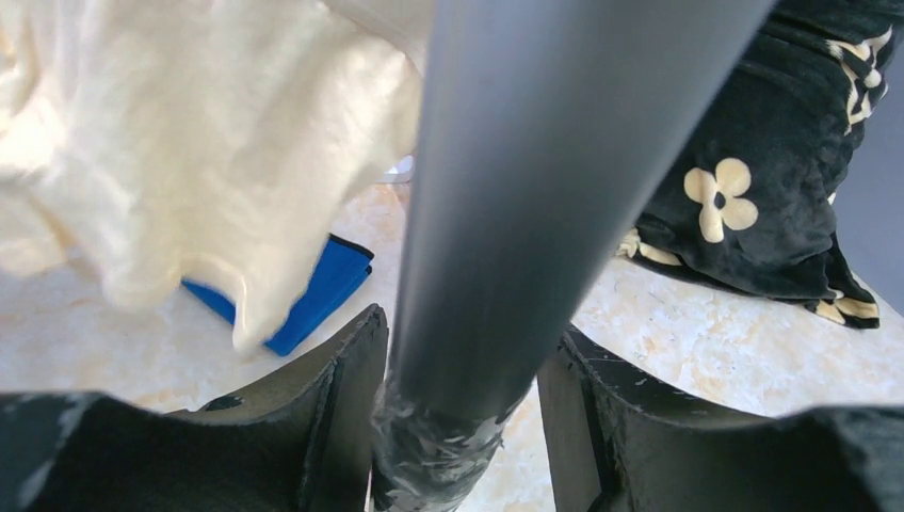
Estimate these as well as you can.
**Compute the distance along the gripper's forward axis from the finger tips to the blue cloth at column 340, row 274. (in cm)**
22.9

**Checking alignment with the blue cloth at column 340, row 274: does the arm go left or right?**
left

